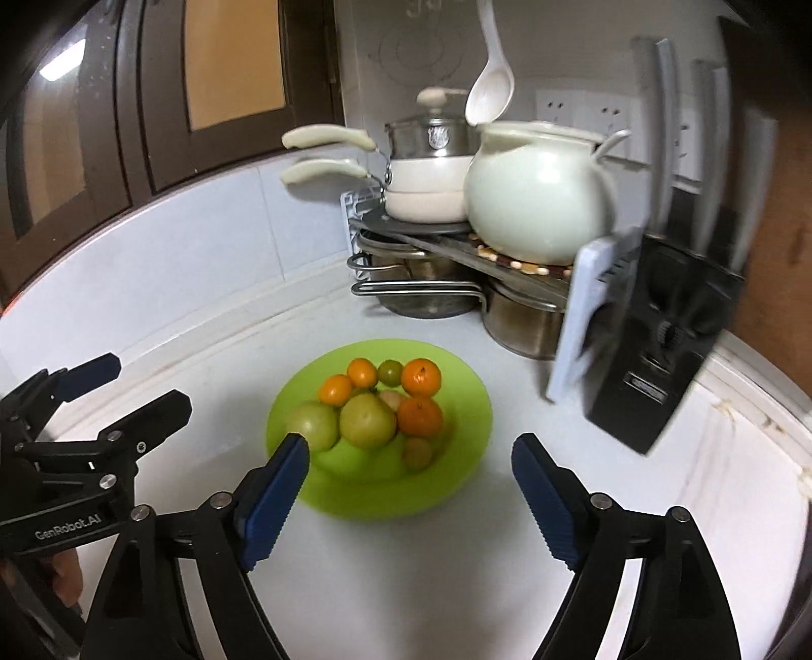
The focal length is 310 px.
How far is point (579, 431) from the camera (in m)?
0.275
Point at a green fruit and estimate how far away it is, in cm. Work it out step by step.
Pixel: (368, 425)
Edges: (346, 404), (387, 443)
Size in pixels = √((387 − 346)² + (443 − 404)²) = 57 px
Actual size ≈ 4.9 cm
Distance = focal length × actual size ÷ size in pixels = 310 × 4.9 ÷ 57 = 26.6 cm
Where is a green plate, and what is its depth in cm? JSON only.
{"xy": [350, 482], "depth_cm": 24.7}
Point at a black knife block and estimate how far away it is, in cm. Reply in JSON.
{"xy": [655, 363], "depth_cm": 20.6}
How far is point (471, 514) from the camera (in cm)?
22.6
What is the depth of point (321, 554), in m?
0.202
